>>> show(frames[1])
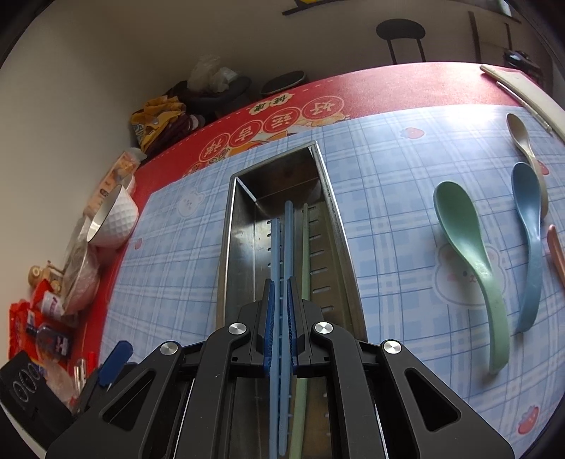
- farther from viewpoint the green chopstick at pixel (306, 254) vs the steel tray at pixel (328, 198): The green chopstick.
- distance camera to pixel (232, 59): 84.6 centimetres.
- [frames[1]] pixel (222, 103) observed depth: 80.8 centimetres.
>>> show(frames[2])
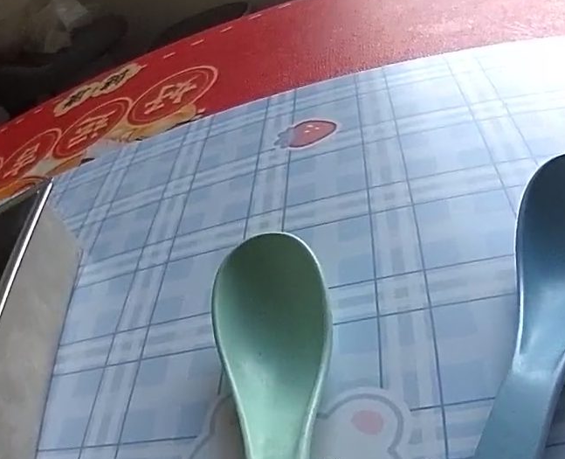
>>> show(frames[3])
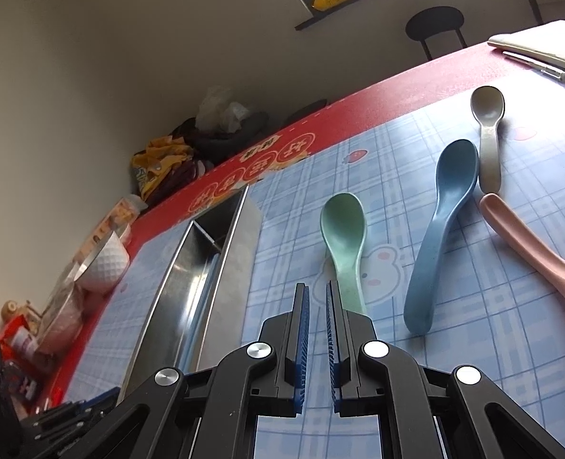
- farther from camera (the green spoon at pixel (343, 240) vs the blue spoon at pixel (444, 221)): The green spoon.
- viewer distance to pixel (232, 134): 111.5 centimetres.
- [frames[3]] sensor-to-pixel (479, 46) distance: 35.8 centimetres.
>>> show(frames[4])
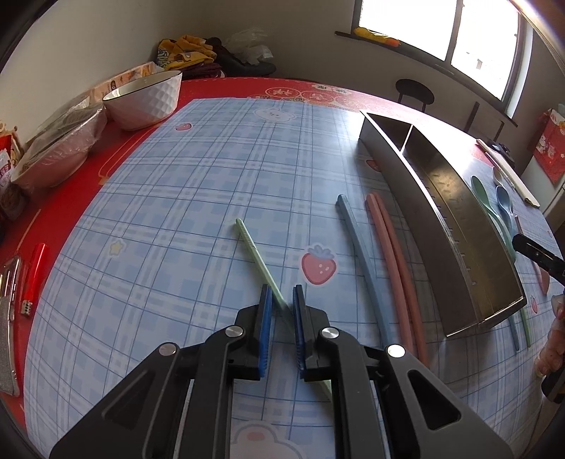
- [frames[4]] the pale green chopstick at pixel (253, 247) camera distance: 15.0 centimetres.
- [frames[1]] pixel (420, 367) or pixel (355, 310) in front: Pixel (420, 367).
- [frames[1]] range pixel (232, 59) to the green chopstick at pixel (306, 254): 117.1 centimetres.
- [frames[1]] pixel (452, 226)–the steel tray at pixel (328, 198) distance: 9.9 centimetres.
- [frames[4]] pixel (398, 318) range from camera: 12.5 centimetres.
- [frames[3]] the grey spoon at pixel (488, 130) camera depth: 17.7 centimetres.
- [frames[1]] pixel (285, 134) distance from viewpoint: 29.9 centimetres.
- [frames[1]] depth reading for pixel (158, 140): 65.0 centimetres.
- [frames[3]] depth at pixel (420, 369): 6.9 centimetres.
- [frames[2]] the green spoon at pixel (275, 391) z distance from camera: 14.2 centimetres.
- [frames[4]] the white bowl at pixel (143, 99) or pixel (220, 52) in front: The white bowl at pixel (143, 99).
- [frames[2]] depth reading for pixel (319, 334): 15.2 centimetres.
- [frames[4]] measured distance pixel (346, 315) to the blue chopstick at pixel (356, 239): 5.8 centimetres.
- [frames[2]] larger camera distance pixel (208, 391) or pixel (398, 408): Pixel (208, 391).
